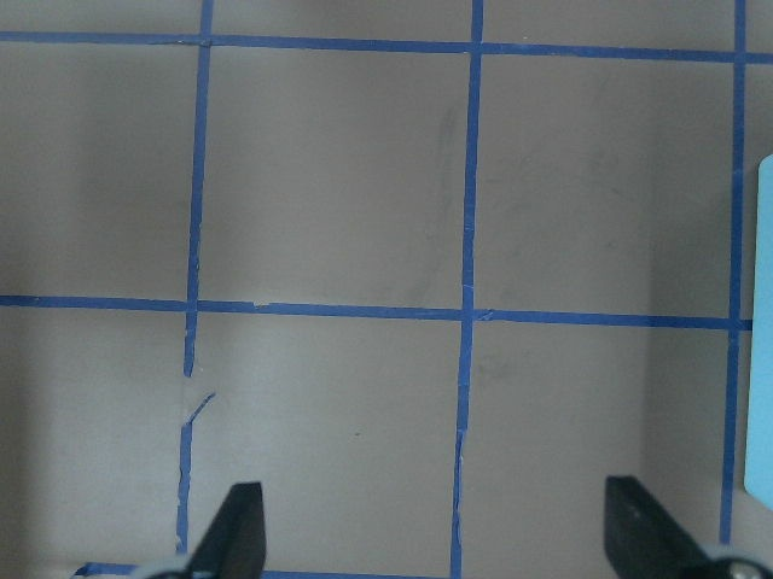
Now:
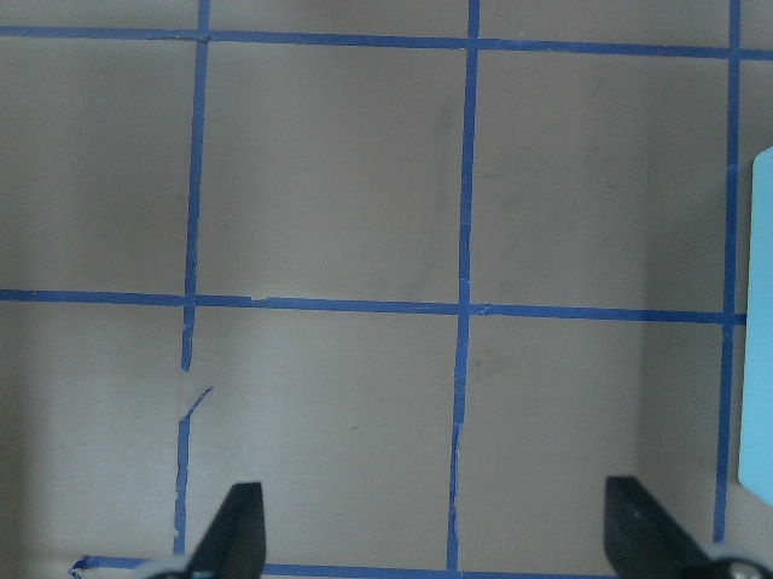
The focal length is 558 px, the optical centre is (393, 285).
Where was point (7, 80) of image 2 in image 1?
[10, 85]
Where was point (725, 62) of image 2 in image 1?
[730, 65]
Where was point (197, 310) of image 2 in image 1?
[199, 316]
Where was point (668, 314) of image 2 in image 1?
[673, 320]
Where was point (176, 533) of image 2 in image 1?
[179, 540]
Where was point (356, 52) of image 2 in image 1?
[359, 57]
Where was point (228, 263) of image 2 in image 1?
[231, 269]
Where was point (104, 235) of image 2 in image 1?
[106, 241]
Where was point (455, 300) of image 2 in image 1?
[459, 306]
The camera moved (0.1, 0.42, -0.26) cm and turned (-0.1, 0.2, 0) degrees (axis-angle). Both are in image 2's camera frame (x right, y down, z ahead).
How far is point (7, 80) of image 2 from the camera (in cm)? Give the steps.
Match in image 1: (10, 85)
Lens distortion: small
With the camera's turn undone = (10, 85) rotated by (0.1, -0.2, 0) degrees = (7, 83)
Shift in y = 83 − 80 = 3 px, too small to triangulate
Depth ≈ 50.1 cm
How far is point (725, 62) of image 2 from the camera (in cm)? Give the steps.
Match in image 1: (730, 65)
Lens distortion: small
With the camera's turn undone = (730, 65) rotated by (0.1, -0.2, 0) degrees = (728, 64)
Shift in x = 728 − 725 = 3 px, too small to triangulate
Depth ≈ 50.0 cm
